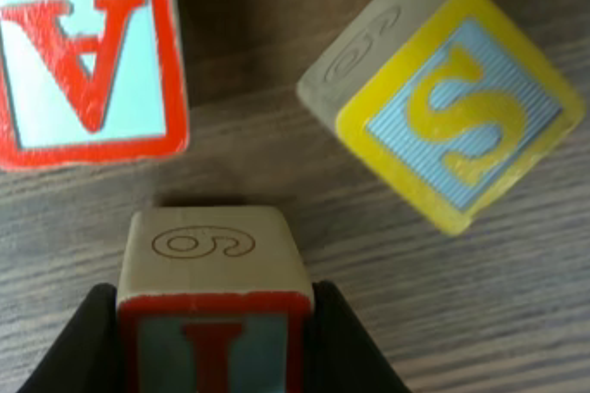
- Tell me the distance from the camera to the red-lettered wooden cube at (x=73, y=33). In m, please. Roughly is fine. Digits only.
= 0.08
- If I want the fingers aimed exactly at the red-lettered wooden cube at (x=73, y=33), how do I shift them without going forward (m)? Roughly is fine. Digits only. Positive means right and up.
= -0.02, 0.05
